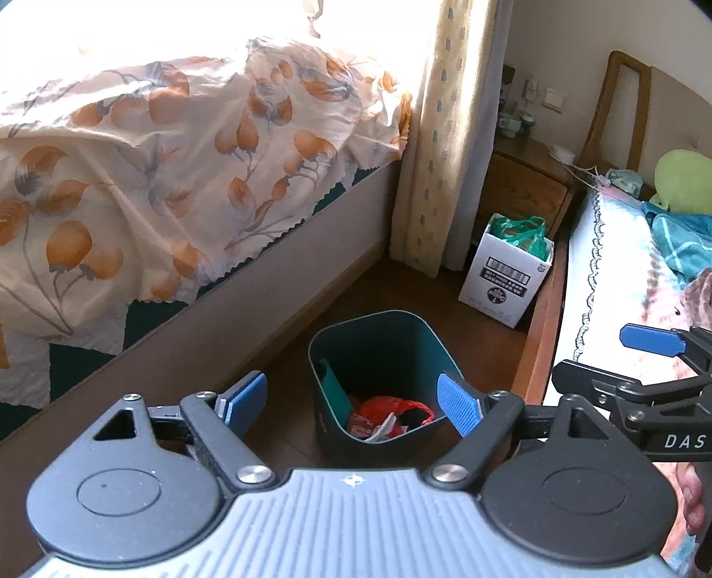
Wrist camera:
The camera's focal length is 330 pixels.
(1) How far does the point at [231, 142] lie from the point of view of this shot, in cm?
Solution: 47.1 centimeters
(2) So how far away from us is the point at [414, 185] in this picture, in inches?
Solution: 35.1 inches
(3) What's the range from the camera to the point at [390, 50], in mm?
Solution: 771 millimeters
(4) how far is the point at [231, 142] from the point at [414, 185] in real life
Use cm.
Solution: 56.7 centimeters
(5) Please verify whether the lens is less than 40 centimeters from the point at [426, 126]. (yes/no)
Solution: No
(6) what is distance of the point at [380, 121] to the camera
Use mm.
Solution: 738 millimeters
